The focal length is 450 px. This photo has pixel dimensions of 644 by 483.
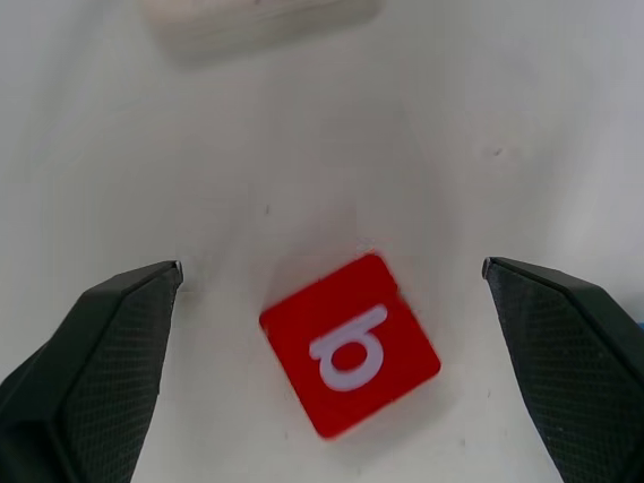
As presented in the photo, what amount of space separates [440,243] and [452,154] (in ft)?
0.084

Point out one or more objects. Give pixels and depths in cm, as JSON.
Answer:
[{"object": "wooden tray", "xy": [255, 0], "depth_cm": 10.7}]

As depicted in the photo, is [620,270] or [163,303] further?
[620,270]

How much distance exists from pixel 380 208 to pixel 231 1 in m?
0.063

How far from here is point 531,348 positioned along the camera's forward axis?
8.3 centimetres

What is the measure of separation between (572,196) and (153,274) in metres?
0.113

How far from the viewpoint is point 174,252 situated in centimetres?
10.8

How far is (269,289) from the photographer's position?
10.7 cm

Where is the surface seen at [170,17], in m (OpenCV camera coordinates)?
(-0.037, -0.055, 0.107)

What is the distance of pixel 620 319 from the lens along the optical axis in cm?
7.0

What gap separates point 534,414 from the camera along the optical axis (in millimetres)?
83

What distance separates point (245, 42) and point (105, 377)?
88 millimetres

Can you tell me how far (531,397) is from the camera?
0.084m

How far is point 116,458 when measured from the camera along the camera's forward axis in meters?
0.069

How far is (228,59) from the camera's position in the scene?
0.379 ft

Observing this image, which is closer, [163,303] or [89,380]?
[89,380]

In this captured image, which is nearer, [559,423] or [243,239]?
[559,423]

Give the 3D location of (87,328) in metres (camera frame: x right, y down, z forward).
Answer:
(-0.035, 0.013, 0.066)
